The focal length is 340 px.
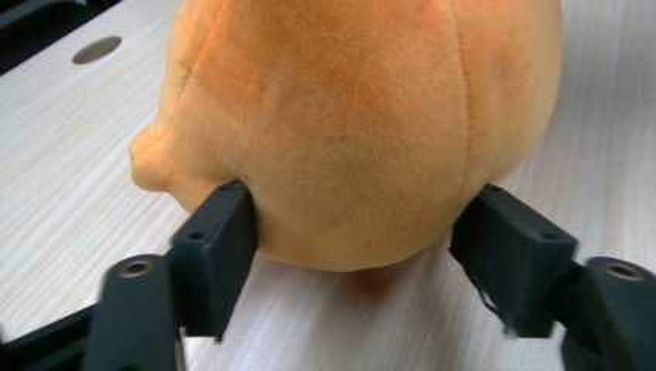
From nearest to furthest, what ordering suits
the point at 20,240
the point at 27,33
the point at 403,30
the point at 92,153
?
the point at 403,30 → the point at 20,240 → the point at 92,153 → the point at 27,33

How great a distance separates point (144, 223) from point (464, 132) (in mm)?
161

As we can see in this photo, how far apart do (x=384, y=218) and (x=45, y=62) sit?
1.359 ft

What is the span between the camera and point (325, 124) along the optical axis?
0.228 ft

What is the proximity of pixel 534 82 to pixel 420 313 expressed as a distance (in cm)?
8.2

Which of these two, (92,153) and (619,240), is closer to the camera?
(619,240)

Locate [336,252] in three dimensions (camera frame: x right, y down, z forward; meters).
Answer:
(0.002, 0.018, 0.088)

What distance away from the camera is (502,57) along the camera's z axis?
68 millimetres

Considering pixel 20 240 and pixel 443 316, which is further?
pixel 20 240

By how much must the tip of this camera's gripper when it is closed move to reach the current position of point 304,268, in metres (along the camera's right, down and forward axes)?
(-0.019, 0.027, 0.024)

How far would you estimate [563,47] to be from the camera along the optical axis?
19.1 cm

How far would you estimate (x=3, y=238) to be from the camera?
18.4cm

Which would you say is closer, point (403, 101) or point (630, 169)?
point (403, 101)

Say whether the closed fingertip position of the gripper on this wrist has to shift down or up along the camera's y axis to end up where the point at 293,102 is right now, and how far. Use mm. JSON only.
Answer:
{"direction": "up", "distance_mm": 25}

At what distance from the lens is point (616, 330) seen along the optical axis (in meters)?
0.051

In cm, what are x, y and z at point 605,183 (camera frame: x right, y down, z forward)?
(11.2, -0.1, 13.5)

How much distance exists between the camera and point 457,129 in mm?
69

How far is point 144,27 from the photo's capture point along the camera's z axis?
0.340 meters

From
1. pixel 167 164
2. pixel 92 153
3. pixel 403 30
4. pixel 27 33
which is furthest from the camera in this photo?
pixel 27 33

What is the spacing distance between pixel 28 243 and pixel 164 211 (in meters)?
0.078

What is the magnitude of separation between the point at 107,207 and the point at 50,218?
3.6cm

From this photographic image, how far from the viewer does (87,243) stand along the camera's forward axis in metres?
0.170

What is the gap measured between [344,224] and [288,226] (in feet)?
0.050

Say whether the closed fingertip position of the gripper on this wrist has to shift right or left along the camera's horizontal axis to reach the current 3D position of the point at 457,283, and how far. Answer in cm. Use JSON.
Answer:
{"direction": "right", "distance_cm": 3.8}

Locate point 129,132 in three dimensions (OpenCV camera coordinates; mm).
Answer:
(-134, -36, 225)

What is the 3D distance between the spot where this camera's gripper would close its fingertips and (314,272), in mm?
39

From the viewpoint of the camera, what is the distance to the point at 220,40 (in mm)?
73
